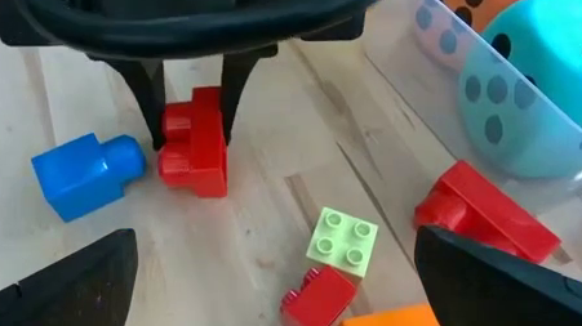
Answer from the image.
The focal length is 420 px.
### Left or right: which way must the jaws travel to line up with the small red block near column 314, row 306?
Right.

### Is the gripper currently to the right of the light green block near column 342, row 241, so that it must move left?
No.

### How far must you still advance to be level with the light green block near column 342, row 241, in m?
0.100 m.

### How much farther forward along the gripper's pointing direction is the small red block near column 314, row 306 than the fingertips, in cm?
6.5 cm.

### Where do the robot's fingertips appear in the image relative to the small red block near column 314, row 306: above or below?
Above.

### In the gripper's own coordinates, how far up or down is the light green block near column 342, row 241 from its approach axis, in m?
Down by 0.053 m.

